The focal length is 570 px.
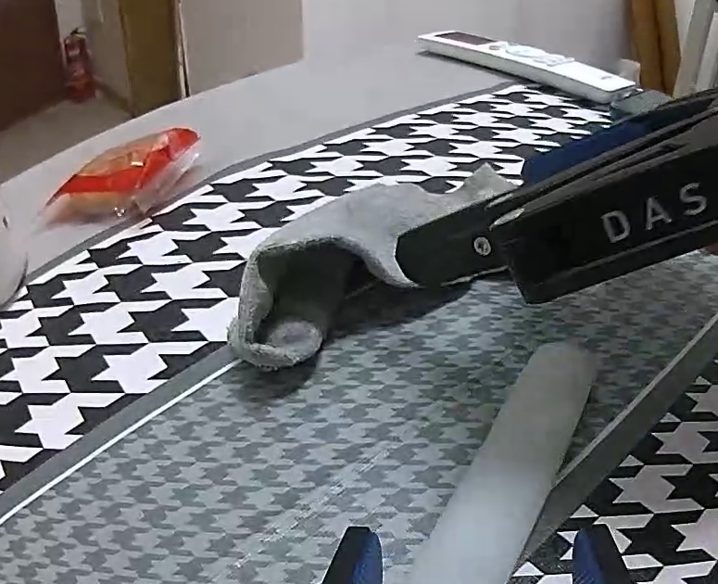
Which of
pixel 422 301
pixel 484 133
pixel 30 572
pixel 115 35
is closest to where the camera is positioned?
pixel 30 572

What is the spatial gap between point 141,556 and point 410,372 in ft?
0.337

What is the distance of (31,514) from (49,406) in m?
0.045

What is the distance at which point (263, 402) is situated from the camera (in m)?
0.180

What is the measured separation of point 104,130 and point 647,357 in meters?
2.935

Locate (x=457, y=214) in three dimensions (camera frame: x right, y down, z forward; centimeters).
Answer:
(2.6, -2.1, 15.0)

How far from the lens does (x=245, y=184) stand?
298mm

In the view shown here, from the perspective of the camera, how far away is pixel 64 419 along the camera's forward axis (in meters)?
0.181

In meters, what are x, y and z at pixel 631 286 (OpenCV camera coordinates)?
(0.110, -0.005, 0.215)

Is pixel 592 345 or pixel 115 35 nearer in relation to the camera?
pixel 592 345

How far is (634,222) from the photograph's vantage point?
0.101m

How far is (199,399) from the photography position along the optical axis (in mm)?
183

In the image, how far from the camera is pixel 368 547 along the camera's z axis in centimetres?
10.6

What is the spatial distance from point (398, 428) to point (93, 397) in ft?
0.366

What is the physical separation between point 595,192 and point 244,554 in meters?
0.123

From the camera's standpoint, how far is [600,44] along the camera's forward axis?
1.940 metres

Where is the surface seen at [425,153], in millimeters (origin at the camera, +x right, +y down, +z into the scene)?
(35, -78, 313)

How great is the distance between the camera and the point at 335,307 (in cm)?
20.6

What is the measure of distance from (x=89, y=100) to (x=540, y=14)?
265.4cm

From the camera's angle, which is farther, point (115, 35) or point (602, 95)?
point (115, 35)

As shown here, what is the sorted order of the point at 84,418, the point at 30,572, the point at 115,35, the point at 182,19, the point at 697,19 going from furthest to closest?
the point at 115,35, the point at 182,19, the point at 697,19, the point at 84,418, the point at 30,572

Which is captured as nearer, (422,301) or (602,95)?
(422,301)

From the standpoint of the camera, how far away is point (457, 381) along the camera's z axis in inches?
7.09
